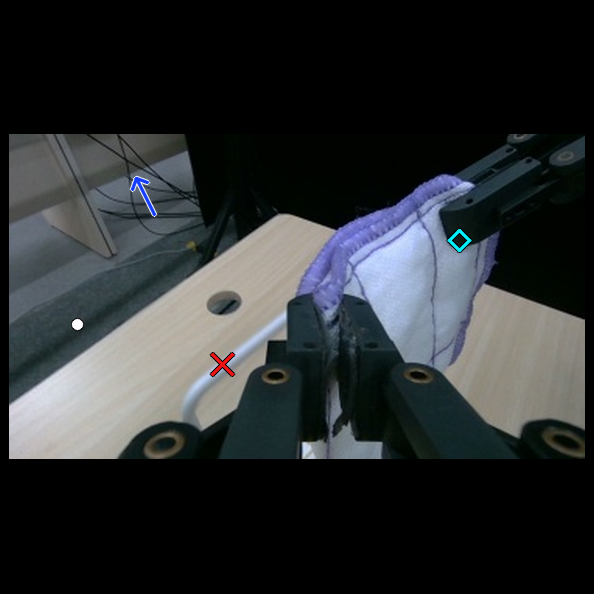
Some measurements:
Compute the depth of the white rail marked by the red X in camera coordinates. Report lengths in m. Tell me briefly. The depth is 0.40 m.
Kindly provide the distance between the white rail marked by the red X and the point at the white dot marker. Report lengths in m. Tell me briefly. Around 1.18 m.
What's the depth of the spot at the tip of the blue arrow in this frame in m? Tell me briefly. It's about 2.15 m away.
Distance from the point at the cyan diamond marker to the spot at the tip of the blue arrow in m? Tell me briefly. roughly 2.40 m
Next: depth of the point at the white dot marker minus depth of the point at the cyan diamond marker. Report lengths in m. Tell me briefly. by 1.16 m
